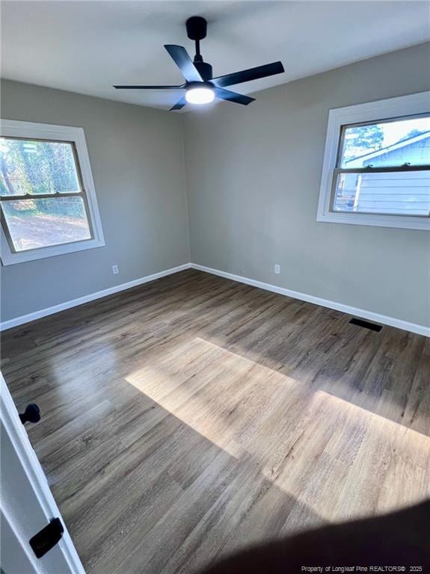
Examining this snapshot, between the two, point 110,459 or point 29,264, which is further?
point 29,264

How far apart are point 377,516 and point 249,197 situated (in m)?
3.35

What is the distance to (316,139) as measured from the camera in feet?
9.39

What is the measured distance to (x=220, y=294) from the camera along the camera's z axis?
376 centimetres

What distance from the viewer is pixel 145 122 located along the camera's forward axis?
366 centimetres

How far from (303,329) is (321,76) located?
2.63 m

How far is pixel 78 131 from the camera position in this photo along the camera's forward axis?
3.08 meters

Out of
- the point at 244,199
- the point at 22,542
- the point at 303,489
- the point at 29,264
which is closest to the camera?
the point at 22,542

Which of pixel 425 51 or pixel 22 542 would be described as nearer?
pixel 22 542

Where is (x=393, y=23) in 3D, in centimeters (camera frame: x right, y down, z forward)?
(127, -187, 184)

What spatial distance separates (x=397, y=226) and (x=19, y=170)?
394 centimetres

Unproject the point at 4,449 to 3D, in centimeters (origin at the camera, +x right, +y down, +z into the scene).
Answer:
(-36, 28, 45)

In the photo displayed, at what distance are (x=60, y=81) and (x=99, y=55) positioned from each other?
0.81 metres

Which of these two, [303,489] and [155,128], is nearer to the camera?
[303,489]

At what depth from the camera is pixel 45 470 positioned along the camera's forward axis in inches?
59.3

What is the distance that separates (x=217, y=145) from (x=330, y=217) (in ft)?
6.39

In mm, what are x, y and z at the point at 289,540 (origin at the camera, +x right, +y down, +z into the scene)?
(341, 1156, 1185)

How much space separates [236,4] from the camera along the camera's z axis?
162cm

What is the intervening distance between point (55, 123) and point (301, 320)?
356 cm

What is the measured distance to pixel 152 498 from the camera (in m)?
1.36

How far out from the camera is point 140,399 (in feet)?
6.52

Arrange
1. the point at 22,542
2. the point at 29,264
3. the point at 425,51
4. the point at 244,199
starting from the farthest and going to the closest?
the point at 244,199 > the point at 29,264 > the point at 425,51 > the point at 22,542

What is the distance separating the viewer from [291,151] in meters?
3.08
